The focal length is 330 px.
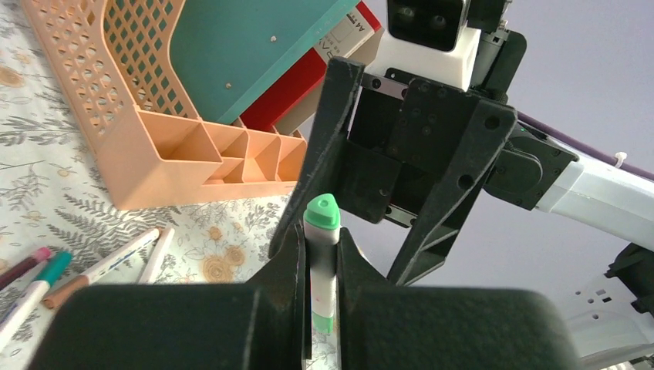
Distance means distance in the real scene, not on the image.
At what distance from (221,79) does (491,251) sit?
0.633m

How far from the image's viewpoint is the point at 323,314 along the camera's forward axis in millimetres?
124

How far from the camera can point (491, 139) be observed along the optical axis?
16.8 cm

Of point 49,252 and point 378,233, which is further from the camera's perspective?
point 378,233

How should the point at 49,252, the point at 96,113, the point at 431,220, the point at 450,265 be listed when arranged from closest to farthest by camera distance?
the point at 431,220, the point at 49,252, the point at 96,113, the point at 450,265

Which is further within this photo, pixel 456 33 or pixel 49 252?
pixel 49 252

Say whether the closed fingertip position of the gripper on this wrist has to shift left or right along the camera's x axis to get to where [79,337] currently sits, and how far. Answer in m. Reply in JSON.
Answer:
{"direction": "left", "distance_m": 0.021}

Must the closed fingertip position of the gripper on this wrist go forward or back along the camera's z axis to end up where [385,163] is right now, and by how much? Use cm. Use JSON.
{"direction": "forward", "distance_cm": 6.3}

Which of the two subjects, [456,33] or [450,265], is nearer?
[456,33]

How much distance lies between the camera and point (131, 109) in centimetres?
32.6

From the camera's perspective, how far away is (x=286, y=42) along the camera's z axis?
41.4cm

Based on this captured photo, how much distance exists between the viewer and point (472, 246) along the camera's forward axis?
72.7 centimetres

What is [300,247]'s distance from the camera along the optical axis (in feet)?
0.370

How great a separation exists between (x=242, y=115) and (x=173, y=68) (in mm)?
130

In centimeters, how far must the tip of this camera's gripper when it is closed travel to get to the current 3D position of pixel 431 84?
10.4

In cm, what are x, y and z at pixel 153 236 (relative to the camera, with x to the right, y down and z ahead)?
(-18.6, 5.1, 35.1)

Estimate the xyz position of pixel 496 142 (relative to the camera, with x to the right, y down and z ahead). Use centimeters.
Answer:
(8.5, -2.4, 16.7)

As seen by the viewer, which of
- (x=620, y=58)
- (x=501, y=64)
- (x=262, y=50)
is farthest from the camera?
(x=620, y=58)

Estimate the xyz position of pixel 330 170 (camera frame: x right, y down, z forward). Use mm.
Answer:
(1, -11, 203)

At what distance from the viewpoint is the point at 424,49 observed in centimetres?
19.2

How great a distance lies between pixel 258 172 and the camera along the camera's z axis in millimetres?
559

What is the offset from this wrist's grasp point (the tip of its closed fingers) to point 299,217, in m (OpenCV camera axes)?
(-0.014, -0.003, 0.032)

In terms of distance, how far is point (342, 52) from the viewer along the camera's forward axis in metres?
0.478

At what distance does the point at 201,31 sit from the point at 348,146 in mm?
340

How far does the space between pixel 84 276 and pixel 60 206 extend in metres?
0.077

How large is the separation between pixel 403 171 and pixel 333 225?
0.383 feet

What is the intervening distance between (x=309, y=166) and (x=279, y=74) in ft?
0.959
